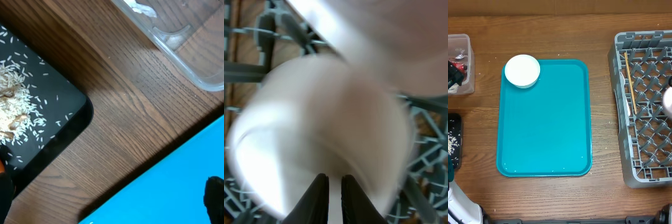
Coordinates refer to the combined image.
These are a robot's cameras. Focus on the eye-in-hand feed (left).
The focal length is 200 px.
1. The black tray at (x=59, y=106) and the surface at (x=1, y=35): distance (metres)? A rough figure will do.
0.10 metres
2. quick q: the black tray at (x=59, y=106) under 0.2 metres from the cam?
no
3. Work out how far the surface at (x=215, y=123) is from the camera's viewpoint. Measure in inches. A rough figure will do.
10 inches
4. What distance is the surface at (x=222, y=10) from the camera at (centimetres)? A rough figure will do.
21 centimetres
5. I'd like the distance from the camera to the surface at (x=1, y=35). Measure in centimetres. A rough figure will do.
21 centimetres
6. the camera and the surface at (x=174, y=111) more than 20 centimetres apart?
yes
